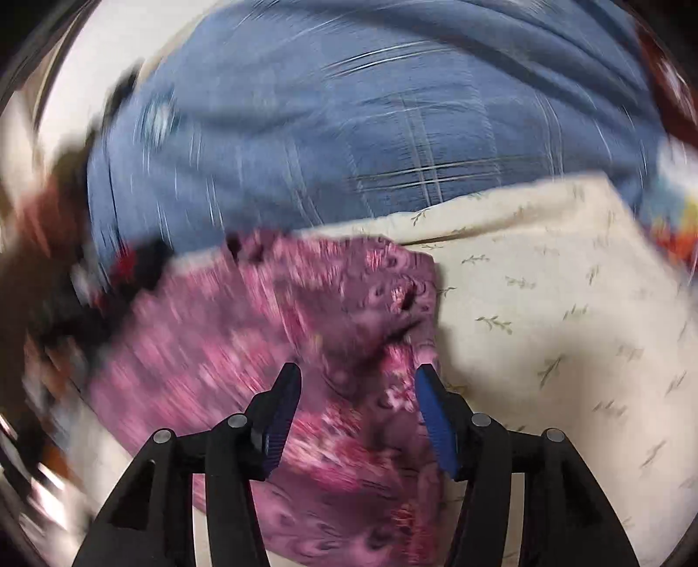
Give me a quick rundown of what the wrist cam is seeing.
A rumpled purple-pink floral cloth lies on a cream fabric with small leafy sprigs, with the two black gripper fingers in front of it. Blue denim-like fabric with visible stitching fills the back. The left side is blurry clutter, and there's a colorful blurred patch at the right edge.
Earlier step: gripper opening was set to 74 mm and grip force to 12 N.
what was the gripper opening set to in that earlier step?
The gripper opening was set to 74 mm.
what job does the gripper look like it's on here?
It looks like it's handling cloth items, probably picking up or folding them.
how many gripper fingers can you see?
Two gripper fingers are visible.
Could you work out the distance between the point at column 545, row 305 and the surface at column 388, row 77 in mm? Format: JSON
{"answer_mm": 258}
